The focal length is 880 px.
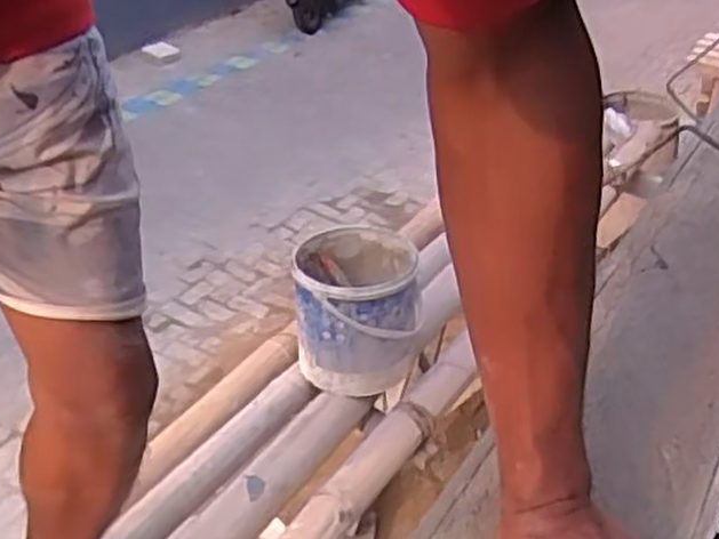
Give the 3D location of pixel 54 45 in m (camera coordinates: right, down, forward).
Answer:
(-0.197, -0.145, 0.578)

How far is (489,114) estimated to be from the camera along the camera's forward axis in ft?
1.236

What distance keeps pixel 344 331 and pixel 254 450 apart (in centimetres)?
19.7

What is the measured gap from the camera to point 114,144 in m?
0.609

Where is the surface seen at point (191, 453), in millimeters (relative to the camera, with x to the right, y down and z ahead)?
(-219, 241, 1158)

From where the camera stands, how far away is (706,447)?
0.559 m

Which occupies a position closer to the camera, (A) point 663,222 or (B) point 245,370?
(A) point 663,222

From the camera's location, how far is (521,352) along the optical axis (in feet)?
1.392

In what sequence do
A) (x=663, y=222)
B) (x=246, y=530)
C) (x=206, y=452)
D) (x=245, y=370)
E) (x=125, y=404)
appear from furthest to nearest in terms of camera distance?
1. (x=245, y=370)
2. (x=206, y=452)
3. (x=246, y=530)
4. (x=663, y=222)
5. (x=125, y=404)

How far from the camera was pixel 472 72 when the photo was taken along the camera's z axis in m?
0.375

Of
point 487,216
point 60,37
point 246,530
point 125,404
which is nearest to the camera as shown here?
point 487,216

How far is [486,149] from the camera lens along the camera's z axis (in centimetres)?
38.7

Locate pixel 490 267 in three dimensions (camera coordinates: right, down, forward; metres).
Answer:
(0.063, -0.001, 0.415)

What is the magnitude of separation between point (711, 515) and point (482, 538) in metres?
0.140

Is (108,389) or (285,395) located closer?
(108,389)

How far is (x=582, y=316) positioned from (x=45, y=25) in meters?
0.387

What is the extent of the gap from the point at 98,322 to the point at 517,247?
0.335 metres

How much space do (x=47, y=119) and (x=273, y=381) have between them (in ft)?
2.438

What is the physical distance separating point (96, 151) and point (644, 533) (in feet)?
1.386

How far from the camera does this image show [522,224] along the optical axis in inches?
15.54

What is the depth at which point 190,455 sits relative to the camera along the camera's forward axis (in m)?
1.160

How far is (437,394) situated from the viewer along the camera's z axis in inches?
49.86

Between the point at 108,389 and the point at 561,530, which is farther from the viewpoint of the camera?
the point at 108,389
